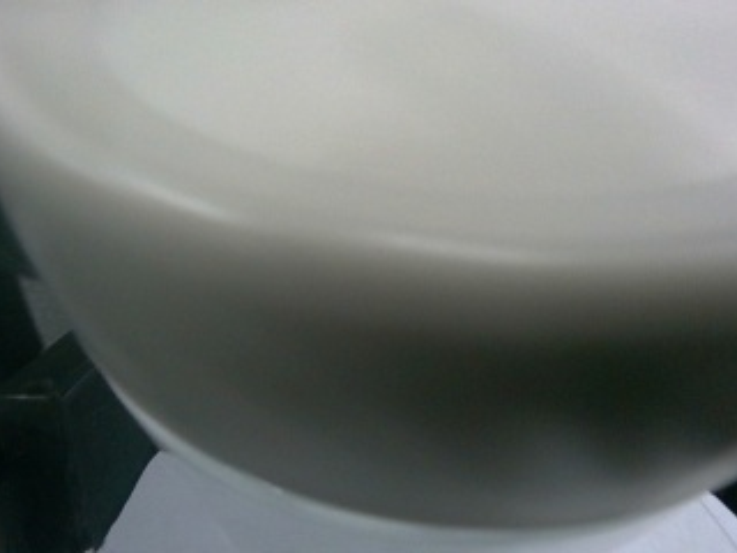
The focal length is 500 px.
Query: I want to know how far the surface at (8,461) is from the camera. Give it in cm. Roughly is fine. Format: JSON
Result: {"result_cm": 5}
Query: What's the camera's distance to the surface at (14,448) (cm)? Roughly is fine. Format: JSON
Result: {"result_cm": 5}
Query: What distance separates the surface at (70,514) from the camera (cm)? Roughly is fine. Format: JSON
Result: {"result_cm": 6}
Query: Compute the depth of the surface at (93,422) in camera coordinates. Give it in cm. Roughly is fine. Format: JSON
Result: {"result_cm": 6}
